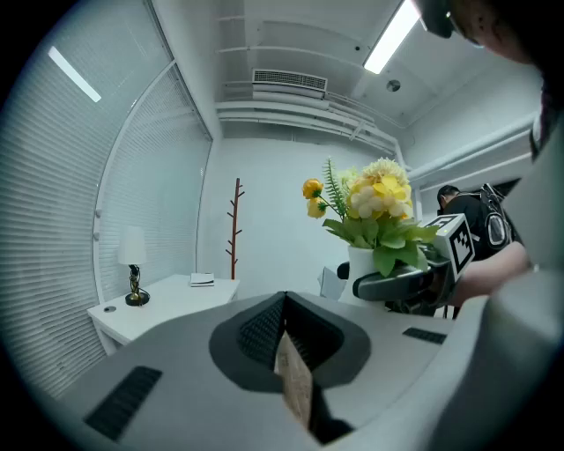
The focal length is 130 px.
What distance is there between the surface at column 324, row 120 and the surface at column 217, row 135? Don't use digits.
One hundred seven centimetres
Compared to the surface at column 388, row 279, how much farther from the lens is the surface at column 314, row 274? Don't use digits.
One hundred ten centimetres
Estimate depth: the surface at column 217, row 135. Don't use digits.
Ninety-five centimetres
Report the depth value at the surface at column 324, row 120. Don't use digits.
One hundred fourteen centimetres
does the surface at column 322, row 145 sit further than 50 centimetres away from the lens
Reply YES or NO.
YES
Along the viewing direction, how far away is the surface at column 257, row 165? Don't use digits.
One hundred eleven centimetres
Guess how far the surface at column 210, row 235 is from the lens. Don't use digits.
One hundred four centimetres
